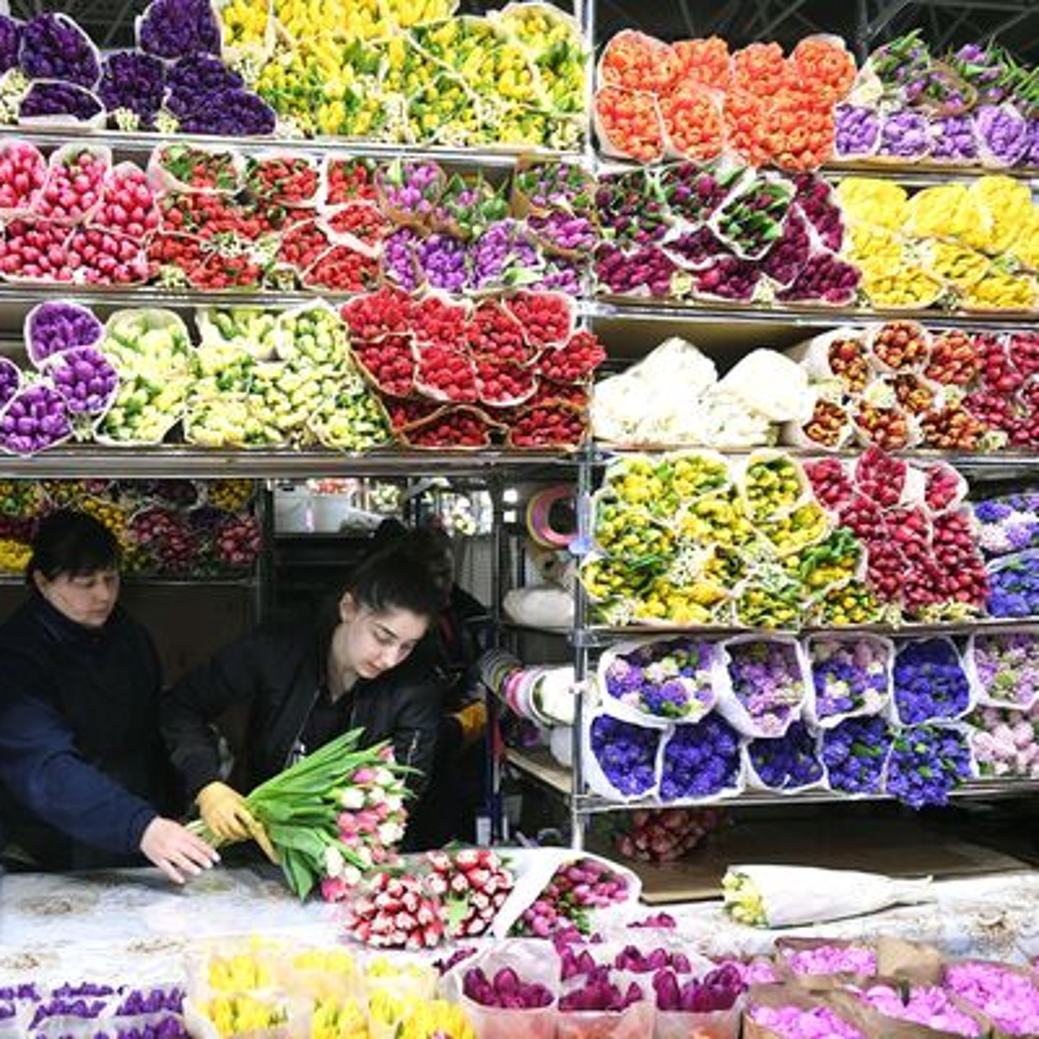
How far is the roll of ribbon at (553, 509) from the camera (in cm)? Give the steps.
Edges: (551, 485), (551, 549)
Actual size ≈ 18.6 cm
Apparent size = 549 − 485 = 64 px
Focal length ≈ 1180 px
Distance = focal length × actual size ÷ apparent size = 1180 × 18.6 ÷ 64 = 342.9 cm
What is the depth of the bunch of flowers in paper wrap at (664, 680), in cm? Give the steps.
Edges: (600, 681), (714, 681)
Actual size ≈ 30.1 cm
Apparent size = 714 − 600 = 114 px
Distance = focal length × actual size ÷ apparent size = 1180 × 30.1 ÷ 114 = 311.6 cm
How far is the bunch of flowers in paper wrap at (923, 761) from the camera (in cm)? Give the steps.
Edges: (886, 767), (974, 767)
Actual size ≈ 24.1 cm
Apparent size = 974 − 886 = 88 px
Distance = focal length × actual size ÷ apparent size = 1180 × 24.1 ÷ 88 = 323.2 cm
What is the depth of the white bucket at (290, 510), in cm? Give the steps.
Edges: (294, 488), (294, 533)
Actual size ≈ 24.5 cm
Apparent size = 533 − 488 = 45 px
Distance = focal length × actual size ÷ apparent size = 1180 × 24.5 ÷ 45 = 642.4 cm
